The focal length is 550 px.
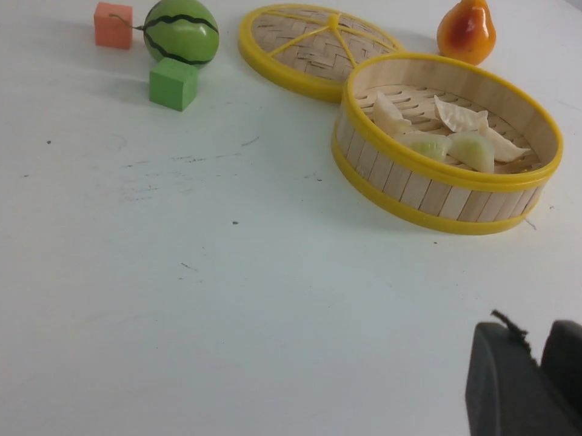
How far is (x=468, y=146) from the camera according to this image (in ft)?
1.665

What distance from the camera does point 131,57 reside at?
1.992 feet

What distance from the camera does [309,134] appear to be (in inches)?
22.30

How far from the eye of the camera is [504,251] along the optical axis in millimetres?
487

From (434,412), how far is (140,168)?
0.306 m

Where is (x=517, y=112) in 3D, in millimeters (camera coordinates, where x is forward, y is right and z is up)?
(587, 245, 114)

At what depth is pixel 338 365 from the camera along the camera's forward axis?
36.8 cm

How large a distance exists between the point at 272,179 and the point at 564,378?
40.7cm

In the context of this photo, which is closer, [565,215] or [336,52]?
[565,215]

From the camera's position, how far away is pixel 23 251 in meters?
0.392

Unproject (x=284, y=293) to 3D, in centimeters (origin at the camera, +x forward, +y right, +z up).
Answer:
(40.5, -0.5, -5.6)

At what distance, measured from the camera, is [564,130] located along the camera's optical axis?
681mm

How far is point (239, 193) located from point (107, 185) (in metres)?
0.107

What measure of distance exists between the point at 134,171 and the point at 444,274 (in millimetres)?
276

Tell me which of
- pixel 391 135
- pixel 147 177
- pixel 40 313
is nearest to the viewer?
pixel 40 313

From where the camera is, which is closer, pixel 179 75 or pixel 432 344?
pixel 432 344

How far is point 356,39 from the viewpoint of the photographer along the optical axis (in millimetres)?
677

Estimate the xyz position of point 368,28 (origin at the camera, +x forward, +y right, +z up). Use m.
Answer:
(0.722, 0.102, 0.250)

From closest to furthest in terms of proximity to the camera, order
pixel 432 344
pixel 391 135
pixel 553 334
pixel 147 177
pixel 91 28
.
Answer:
pixel 553 334
pixel 432 344
pixel 147 177
pixel 391 135
pixel 91 28

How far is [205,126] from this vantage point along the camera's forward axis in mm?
542

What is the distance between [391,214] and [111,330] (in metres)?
0.260

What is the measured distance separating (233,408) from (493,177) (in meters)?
0.286
